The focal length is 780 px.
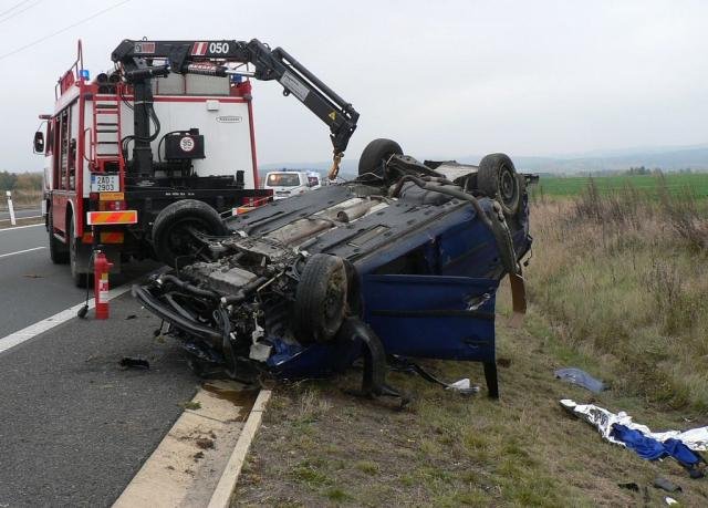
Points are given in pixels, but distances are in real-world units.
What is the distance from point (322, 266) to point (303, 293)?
0.23 m

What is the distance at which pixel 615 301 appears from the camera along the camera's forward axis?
33.0 ft

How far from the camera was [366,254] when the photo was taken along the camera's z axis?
577cm

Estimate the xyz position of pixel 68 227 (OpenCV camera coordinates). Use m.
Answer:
(-3.93, -0.37, 10.70)

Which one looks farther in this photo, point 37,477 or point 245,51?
point 245,51

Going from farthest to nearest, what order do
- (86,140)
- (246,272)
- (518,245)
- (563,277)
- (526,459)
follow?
(563,277) → (86,140) → (518,245) → (246,272) → (526,459)

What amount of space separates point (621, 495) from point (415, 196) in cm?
309

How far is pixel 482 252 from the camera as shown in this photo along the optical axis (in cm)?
669

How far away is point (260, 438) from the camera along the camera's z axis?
179 inches

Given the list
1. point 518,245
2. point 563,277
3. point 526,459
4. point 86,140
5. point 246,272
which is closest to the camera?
point 526,459

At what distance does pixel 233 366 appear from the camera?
18.1 ft

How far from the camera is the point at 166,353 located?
6625 mm

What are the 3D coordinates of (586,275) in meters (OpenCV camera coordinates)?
(3.47, 0.31, 11.59)

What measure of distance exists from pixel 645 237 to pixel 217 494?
11172 mm

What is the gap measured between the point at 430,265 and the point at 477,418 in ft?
4.15

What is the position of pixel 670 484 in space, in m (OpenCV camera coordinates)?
(2.17, 1.57, 5.32)

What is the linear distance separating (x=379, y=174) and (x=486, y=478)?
4.19 metres

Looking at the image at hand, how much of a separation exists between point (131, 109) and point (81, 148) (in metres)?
0.83

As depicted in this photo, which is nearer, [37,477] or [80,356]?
[37,477]

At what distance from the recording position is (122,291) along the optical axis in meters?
9.99

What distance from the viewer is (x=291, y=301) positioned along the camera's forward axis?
5520 millimetres

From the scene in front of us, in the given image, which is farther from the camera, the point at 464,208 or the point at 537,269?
the point at 537,269

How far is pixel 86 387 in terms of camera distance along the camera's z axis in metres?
5.51
